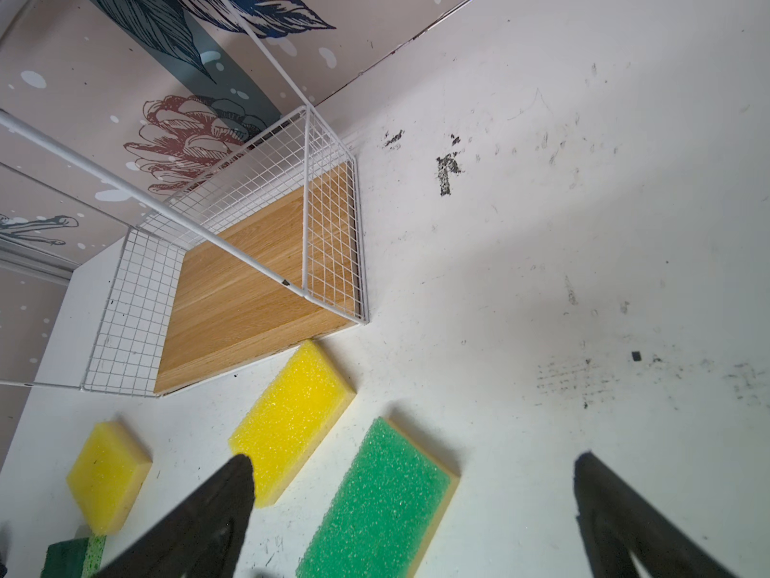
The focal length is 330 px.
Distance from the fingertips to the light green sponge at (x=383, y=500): 152 mm.
